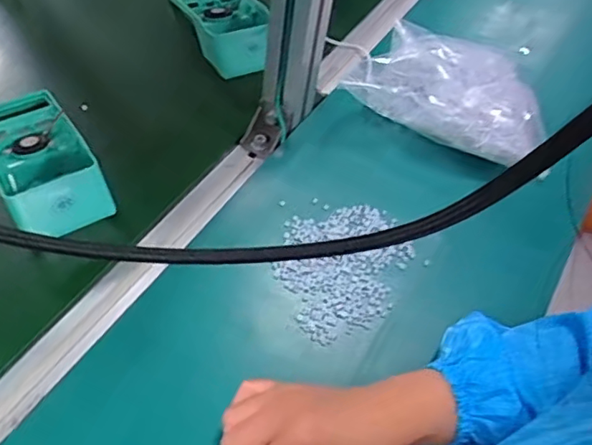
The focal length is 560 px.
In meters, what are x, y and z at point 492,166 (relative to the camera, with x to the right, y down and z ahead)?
(0.211, -0.060, 0.600)

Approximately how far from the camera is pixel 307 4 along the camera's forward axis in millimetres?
495

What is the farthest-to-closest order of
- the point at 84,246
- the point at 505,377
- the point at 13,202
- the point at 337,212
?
the point at 337,212
the point at 13,202
the point at 505,377
the point at 84,246

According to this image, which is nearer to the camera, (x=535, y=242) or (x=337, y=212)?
(x=337, y=212)

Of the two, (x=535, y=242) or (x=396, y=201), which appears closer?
(x=396, y=201)

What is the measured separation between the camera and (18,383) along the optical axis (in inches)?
16.44

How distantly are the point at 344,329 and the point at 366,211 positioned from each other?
0.412 ft

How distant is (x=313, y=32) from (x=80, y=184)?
26.1 centimetres

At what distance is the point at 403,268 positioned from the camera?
1.695ft

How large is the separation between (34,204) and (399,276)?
322mm

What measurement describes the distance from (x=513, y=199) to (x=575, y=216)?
7.7cm

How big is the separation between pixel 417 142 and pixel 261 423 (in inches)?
13.58

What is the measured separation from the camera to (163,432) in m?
0.410

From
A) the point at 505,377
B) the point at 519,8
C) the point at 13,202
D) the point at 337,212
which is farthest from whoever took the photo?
the point at 519,8

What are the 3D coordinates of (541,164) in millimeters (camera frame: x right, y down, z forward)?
(60, -14, 136)

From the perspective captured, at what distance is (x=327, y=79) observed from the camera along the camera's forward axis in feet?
2.045

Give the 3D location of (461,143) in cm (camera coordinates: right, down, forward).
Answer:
(17.3, -8.3, 58.3)

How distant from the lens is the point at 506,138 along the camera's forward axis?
576 millimetres

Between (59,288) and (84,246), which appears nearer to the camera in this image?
(84,246)

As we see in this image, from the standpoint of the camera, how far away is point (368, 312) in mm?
486

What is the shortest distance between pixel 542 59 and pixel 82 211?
637 mm

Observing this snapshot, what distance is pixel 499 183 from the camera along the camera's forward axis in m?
0.146

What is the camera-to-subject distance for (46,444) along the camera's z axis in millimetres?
399
